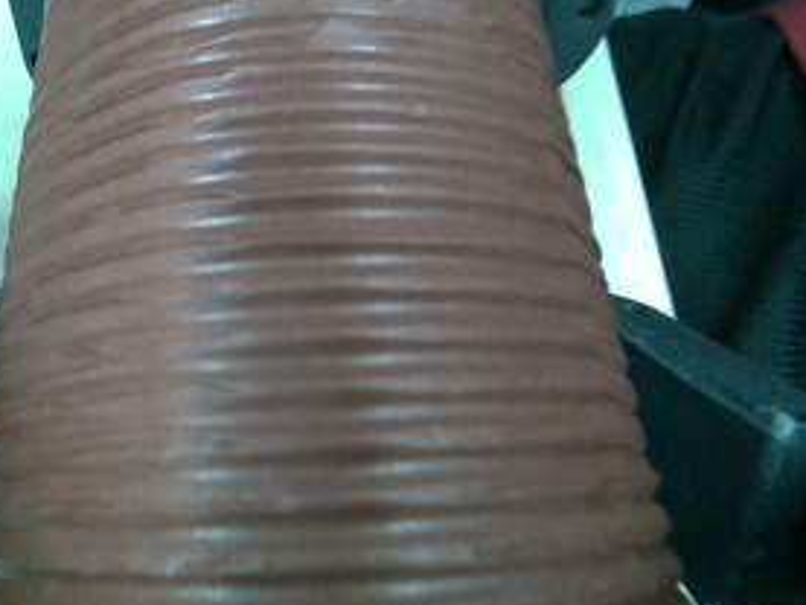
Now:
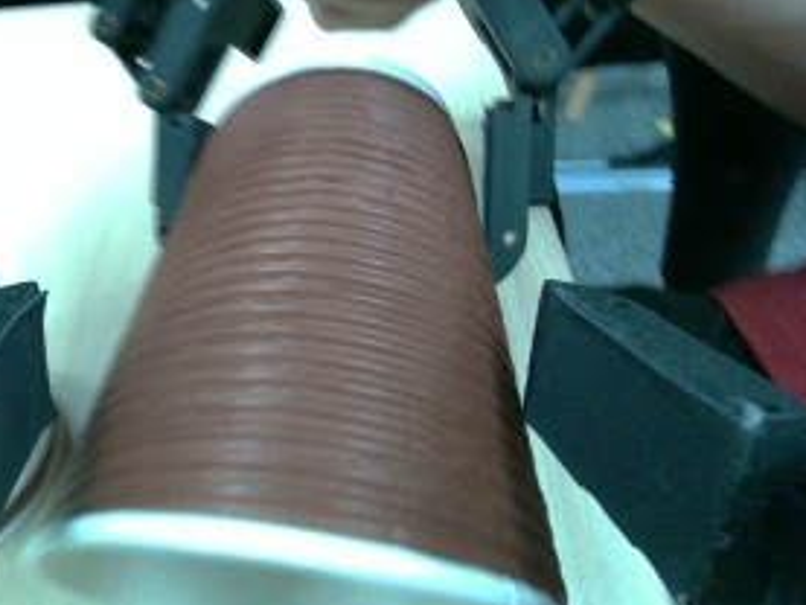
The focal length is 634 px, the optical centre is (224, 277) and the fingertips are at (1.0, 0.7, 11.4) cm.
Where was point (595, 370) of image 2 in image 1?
[720, 259]
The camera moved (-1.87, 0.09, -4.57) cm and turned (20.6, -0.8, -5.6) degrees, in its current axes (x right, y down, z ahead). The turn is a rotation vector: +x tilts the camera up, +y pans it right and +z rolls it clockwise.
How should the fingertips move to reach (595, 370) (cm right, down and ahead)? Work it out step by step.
In image 1: (720, 259)
Lens distortion: small
Without the rotation = (720, 259) rotated by (-20.6, 0.8, 5.6) degrees = (759, 551)
Disparity in y = 551 − 370 = 181 px
Pixels from centre = 551 − 277 = 274 px
Depth = (focal length × move down − pixels from centre × move ahead) / disparity = (634 × 0.09 − 274 × (-4.57)) / 181 = (57.06 − (-1252.18)) / 181 = 1309.24 / 181 = 7.2 cm
Right of the camera = (x − centre x) × depth / focal length = (595 − 224) × 7.2 / 634 = 4.2 cm
Down from the camera = (y − centre y) × depth / focal length = (370 − 277) × 7.2 / 634 = 1.1 cm
From the fingertips = (right, down, depth) − fingertips = (4.2, 1.1, 7.2) − (1.0, 0.7, 11.4) = (3.2, 0.4, -4.2) cm
Between the fingers? maybe
